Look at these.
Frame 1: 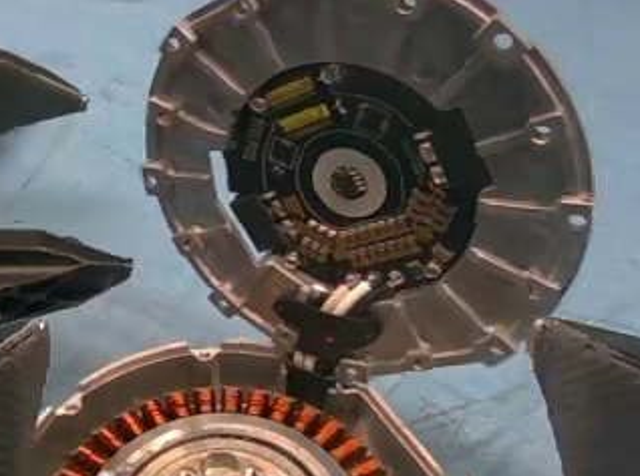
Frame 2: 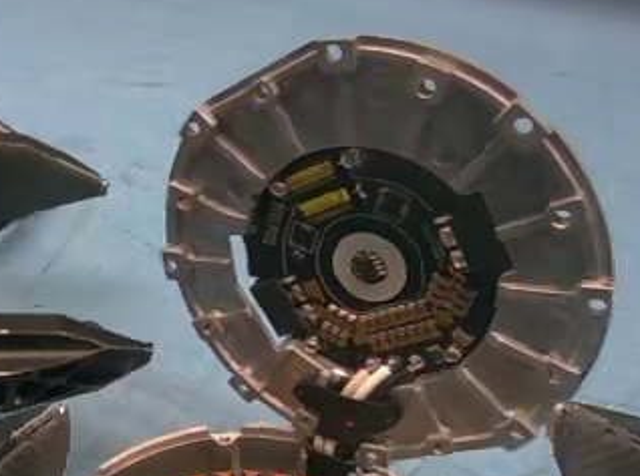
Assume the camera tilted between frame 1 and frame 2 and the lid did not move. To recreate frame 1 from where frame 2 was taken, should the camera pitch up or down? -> down
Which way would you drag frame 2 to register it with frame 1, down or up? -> up
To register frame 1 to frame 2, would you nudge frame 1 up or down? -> down
